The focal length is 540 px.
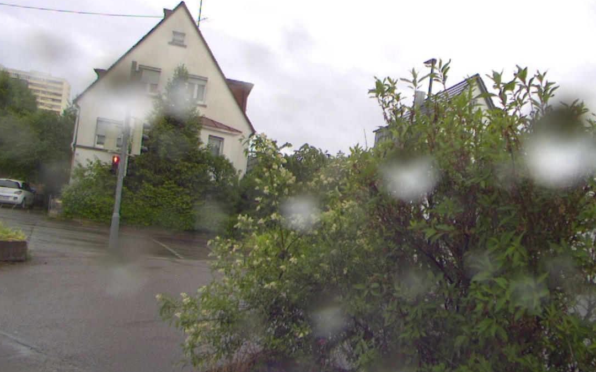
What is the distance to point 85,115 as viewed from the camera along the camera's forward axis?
2750cm

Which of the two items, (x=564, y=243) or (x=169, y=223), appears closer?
(x=564, y=243)

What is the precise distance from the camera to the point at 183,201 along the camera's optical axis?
25.1 m

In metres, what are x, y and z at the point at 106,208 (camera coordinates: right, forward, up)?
(-8.25, 24.50, -0.96)

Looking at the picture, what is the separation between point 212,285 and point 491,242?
7369 millimetres

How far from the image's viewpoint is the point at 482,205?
224cm

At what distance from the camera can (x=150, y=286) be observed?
27.0 feet

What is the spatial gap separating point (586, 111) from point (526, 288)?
97 cm

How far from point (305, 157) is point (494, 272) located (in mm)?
45626

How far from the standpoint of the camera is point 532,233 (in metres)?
1.97

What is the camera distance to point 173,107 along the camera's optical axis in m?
28.3

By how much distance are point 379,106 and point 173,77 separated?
88.6 feet

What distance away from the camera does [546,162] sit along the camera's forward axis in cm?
209

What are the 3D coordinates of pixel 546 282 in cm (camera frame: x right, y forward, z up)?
(95, 199, -36)

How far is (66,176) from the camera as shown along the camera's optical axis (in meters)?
31.4

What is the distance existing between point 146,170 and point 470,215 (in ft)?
79.6

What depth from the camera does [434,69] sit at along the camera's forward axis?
242cm

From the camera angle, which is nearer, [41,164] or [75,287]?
[75,287]

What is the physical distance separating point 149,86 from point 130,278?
20.7 m

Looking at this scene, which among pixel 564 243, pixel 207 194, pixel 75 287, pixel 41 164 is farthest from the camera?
pixel 41 164

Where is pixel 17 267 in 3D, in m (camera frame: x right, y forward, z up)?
(-4.25, 8.69, -1.22)

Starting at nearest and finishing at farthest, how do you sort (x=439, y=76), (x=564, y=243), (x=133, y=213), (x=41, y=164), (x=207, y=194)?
1. (x=564, y=243)
2. (x=439, y=76)
3. (x=133, y=213)
4. (x=207, y=194)
5. (x=41, y=164)
